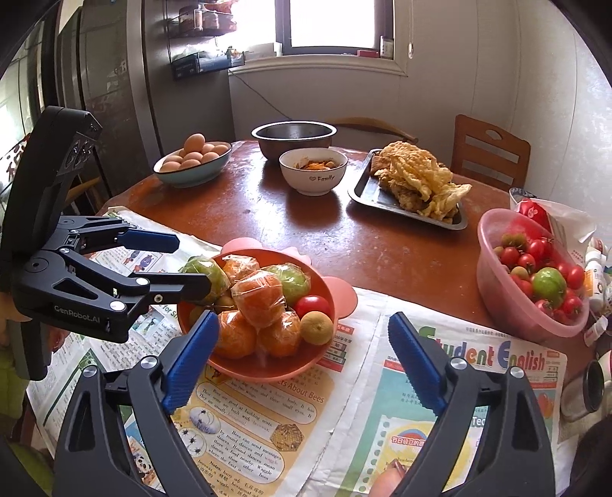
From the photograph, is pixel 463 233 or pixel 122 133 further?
pixel 122 133

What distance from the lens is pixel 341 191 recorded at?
1.318 ft

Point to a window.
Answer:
[332, 23]

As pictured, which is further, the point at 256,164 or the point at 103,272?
the point at 256,164

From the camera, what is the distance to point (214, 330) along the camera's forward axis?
0.108 metres

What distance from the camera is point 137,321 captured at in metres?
0.206

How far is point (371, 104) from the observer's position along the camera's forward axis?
935 millimetres

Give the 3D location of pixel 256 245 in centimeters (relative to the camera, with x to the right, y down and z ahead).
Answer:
(-5.3, -0.8, 25.9)

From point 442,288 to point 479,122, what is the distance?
93.5cm

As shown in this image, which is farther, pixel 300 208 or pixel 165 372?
pixel 300 208

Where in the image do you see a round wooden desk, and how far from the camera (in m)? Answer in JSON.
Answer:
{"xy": [344, 237], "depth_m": 0.310}

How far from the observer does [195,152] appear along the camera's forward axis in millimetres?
439

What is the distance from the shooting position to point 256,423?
14.6cm

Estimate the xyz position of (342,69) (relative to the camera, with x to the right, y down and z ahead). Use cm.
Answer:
(18.3, -86.6, 84.8)

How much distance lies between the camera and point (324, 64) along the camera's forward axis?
0.849 metres

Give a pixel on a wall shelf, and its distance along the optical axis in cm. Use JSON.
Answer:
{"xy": [206, 61], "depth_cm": 61.5}

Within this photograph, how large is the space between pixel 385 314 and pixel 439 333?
6.0cm

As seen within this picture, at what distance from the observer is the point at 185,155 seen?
459mm

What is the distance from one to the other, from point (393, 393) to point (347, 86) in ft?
3.887

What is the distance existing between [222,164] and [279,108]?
0.835 metres
